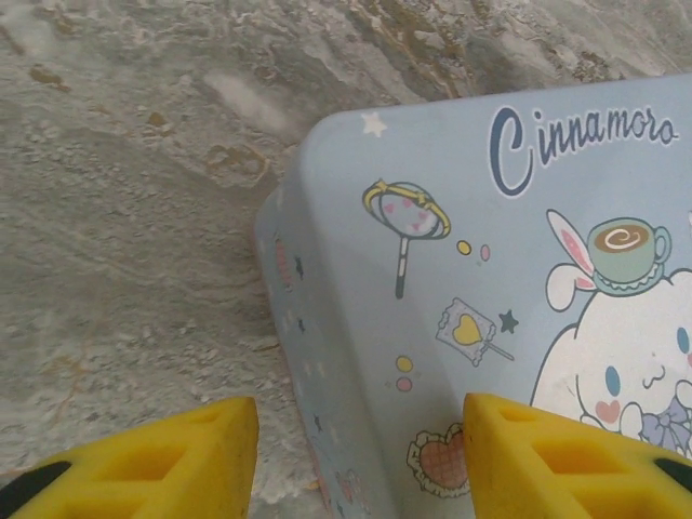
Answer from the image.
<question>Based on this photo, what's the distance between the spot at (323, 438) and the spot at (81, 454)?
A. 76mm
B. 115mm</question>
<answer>A</answer>
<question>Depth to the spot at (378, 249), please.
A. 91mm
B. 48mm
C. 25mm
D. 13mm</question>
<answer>A</answer>
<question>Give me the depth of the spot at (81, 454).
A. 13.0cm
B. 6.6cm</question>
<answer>B</answer>
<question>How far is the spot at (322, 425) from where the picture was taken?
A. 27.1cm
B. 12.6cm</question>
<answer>B</answer>
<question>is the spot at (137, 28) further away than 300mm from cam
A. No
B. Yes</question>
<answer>A</answer>
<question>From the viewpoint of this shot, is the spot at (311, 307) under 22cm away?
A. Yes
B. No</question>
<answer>A</answer>
